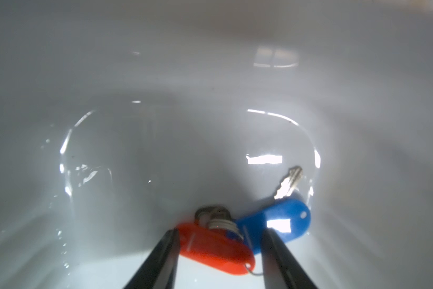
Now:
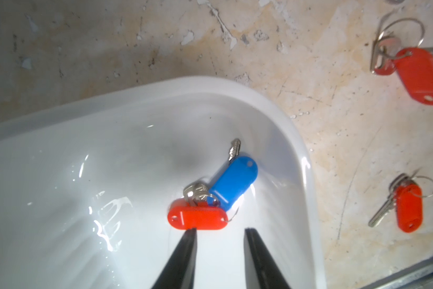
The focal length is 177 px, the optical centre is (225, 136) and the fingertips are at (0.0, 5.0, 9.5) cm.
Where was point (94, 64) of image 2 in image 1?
out of view
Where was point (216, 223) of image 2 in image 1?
[231, 264]
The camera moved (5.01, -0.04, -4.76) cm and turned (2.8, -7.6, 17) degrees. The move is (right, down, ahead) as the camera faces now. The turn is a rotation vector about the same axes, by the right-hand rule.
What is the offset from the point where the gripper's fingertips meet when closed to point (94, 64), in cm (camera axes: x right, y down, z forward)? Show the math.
Same point in image 1: out of view, so can't triangulate
Estimated depth ≈ 12.2 cm
Right of the camera ≈ -9.1 cm
Down from the camera ≈ -4.7 cm
Offset = (right, down, depth) − fingertips = (-9.1, -4.7, 12.2) − (0.0, 5.0, 9.5) = (-9.1, -9.7, 2.7) cm
Between the fingers? no
